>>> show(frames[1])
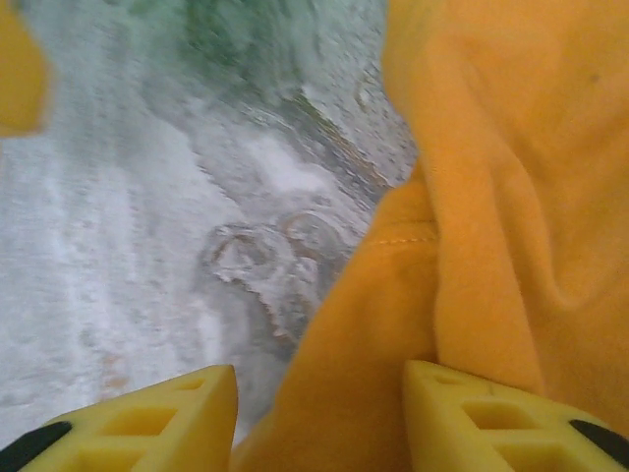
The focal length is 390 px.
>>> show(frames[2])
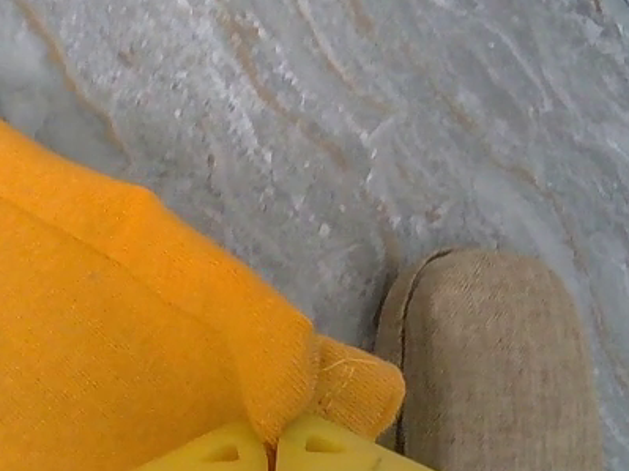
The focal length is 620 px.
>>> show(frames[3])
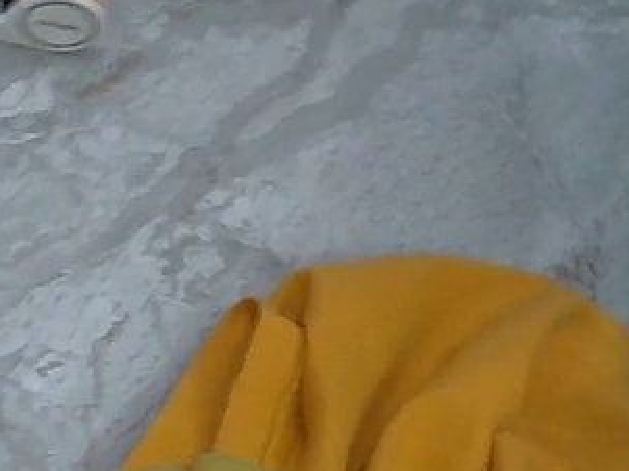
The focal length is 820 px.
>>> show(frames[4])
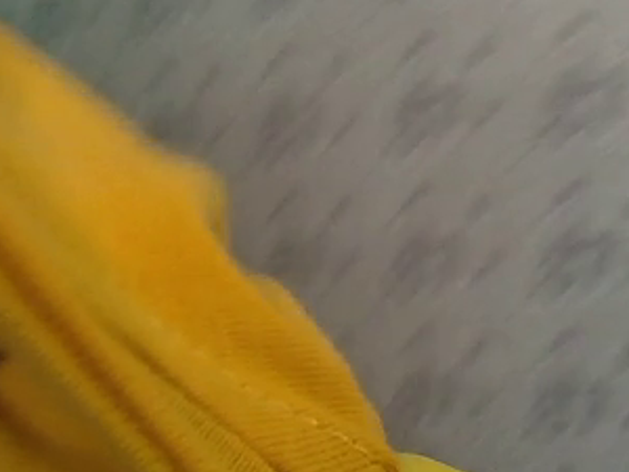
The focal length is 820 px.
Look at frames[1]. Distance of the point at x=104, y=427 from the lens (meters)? around 0.064 meters
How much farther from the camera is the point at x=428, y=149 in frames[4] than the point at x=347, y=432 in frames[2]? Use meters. 0.377 meters
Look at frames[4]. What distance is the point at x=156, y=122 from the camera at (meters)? around 0.534 meters
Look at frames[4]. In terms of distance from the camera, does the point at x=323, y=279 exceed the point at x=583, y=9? yes
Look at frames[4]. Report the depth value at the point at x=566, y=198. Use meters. around 0.439 meters
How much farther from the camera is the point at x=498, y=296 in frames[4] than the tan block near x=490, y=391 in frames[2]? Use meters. 0.321 meters
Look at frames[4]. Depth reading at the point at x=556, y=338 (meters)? around 0.462 meters
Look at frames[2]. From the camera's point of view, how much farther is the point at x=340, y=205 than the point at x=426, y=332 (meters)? around 0.024 meters
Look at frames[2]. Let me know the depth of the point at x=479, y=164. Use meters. around 0.199 meters
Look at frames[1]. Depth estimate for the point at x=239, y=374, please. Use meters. around 0.120 meters
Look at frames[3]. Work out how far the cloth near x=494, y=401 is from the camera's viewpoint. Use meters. around 0.244 meters
